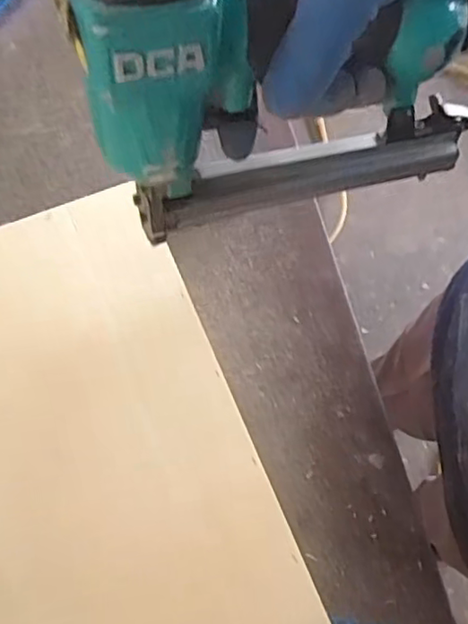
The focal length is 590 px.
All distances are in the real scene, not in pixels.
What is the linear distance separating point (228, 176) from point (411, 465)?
1098 millimetres

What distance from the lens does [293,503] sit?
0.483 meters

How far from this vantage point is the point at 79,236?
1.423 ft

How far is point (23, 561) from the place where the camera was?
1.108 ft

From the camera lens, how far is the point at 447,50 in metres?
0.337

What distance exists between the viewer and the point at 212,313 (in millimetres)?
540

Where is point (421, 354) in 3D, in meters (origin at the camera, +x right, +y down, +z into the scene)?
(0.255, 0.061, 0.791)

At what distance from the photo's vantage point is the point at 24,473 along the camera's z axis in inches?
14.42

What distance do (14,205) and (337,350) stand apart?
0.324 metres

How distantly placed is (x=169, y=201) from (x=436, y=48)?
0.161m

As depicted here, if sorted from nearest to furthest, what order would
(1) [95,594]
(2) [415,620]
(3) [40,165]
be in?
(1) [95,594] < (2) [415,620] < (3) [40,165]

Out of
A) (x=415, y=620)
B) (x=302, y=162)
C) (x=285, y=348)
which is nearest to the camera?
(x=302, y=162)

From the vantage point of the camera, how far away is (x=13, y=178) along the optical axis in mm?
602

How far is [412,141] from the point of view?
1.323 ft

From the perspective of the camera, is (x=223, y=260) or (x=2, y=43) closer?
(x=223, y=260)

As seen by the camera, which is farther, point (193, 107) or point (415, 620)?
point (415, 620)

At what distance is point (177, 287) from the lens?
41.6 centimetres

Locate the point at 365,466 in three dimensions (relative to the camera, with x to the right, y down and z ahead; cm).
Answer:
(11.7, 13.8, 50.1)

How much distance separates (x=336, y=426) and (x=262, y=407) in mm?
68

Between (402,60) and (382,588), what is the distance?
378 mm

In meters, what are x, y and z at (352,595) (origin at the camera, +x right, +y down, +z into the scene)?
(0.099, 0.236, 0.452)

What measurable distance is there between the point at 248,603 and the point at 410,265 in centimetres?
115.0

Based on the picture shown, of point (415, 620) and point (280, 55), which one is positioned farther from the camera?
point (415, 620)
